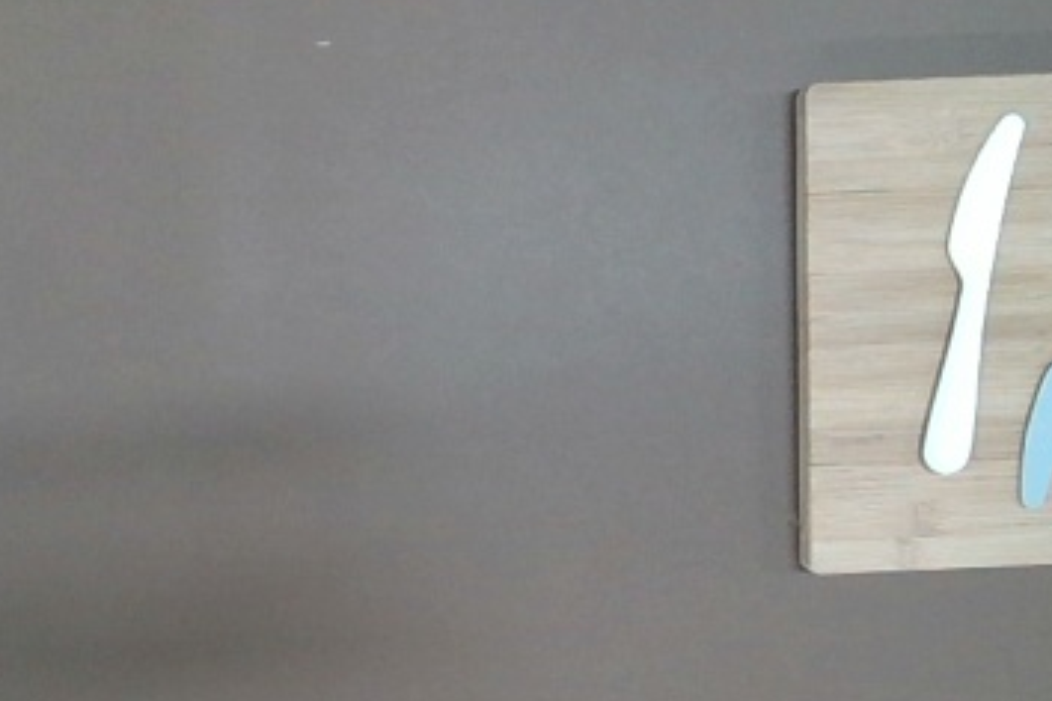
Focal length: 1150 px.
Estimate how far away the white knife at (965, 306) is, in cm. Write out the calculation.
Physical size ≈ 17.1 cm
Opposite edges: (938, 473), (996, 122)
Size in the image = √((996 − 938)² + (473 − 122)²) = 356 px
Depth = focal length × physical size ÷ size in the image = 1150 × 17.1 ÷ 356 = 55.2 cm
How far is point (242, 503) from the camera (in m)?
0.579
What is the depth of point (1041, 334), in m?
0.559
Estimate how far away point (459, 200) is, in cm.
56.4
